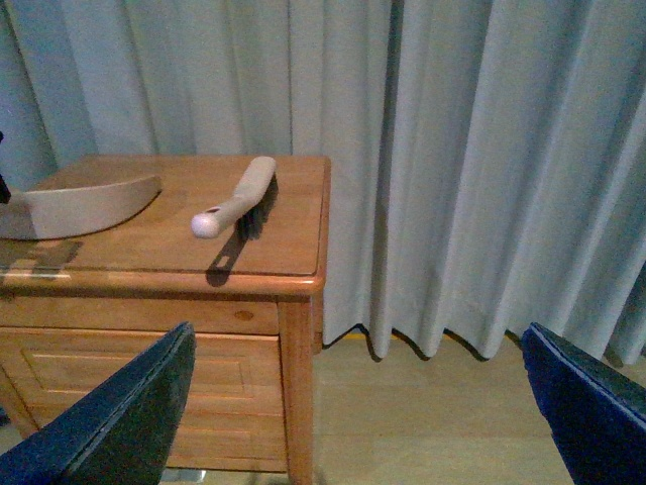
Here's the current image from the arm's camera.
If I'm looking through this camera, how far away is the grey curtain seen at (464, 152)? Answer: Maybe 73.6 cm.
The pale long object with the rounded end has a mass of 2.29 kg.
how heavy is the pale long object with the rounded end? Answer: Its mass is 2.29 kg.
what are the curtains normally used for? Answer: blocking light and giving privacy
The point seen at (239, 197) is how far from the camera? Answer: 44.0 cm.
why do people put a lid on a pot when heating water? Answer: It keeps the heat in so the water boils faster.
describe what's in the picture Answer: A wooden cabinet with two pale objects on top stands in front of long grey curtains, with dark gripper fingers at the lower edges.
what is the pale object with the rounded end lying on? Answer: the wooden cabinet top
